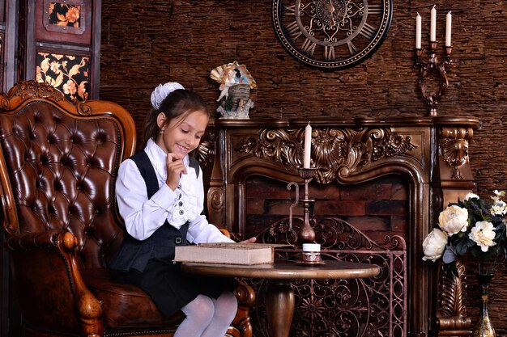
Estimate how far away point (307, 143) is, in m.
2.506
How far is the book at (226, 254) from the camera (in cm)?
230.9
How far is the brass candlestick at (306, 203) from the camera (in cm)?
250.8
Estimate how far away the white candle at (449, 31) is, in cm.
408.6
